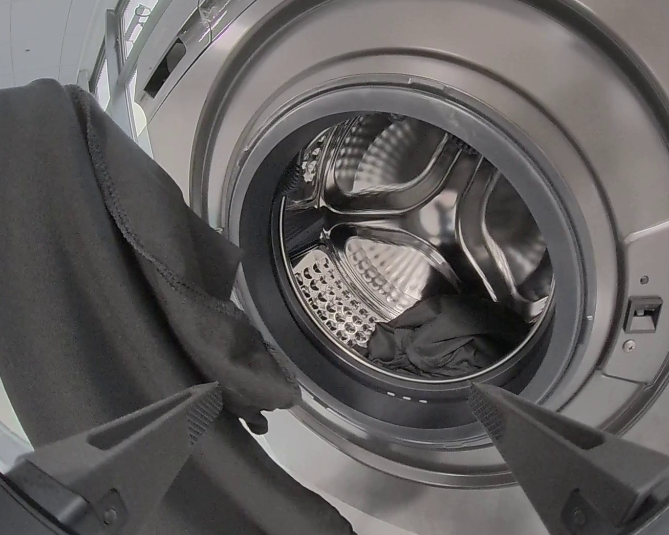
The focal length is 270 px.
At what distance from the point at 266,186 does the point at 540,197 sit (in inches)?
8.76

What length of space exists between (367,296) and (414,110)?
46.5 centimetres

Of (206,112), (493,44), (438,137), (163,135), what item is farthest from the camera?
(438,137)

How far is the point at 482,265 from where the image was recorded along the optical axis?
0.397m

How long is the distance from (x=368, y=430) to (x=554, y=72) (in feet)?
1.128

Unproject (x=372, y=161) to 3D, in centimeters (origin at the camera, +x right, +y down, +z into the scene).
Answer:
(7.1, -19.8, 47.2)

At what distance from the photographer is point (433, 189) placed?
39.9 cm

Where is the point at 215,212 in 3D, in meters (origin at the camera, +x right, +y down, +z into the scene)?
(-0.135, -0.061, 0.284)

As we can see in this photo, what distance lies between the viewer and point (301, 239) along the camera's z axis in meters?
0.488

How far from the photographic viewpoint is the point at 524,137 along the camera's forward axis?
0.104 meters

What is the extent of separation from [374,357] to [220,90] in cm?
37.8

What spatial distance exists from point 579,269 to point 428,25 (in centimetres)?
15.3

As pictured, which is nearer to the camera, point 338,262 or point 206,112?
point 206,112

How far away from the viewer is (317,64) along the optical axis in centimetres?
15.1

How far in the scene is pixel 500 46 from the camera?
0.301 ft

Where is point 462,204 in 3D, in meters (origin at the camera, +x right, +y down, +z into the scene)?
(0.196, -0.095, 0.377)

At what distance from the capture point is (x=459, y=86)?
0.113m

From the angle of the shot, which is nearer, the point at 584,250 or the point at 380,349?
the point at 584,250

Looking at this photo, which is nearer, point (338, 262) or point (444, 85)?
point (444, 85)

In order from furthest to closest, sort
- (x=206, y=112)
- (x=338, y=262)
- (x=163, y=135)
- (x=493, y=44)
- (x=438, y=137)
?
(x=338, y=262) → (x=438, y=137) → (x=163, y=135) → (x=206, y=112) → (x=493, y=44)

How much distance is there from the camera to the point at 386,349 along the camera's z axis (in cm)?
38.4

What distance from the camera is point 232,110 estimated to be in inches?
8.17

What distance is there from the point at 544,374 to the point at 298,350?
263mm
